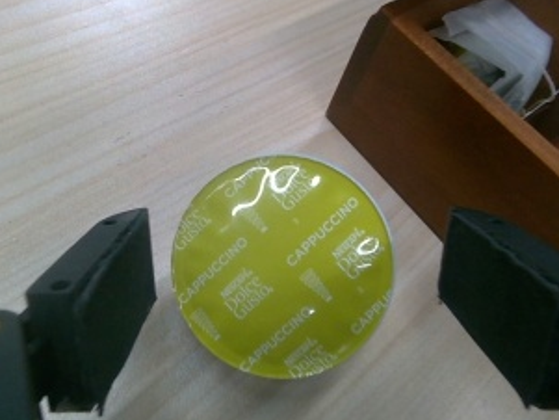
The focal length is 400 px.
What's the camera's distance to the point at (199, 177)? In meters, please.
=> 0.141 m
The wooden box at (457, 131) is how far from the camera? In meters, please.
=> 0.119 m
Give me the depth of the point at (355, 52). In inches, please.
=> 5.2 in
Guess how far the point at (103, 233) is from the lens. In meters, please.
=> 0.080 m
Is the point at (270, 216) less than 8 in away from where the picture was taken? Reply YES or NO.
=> YES
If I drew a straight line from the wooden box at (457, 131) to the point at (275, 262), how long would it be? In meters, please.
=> 0.067 m
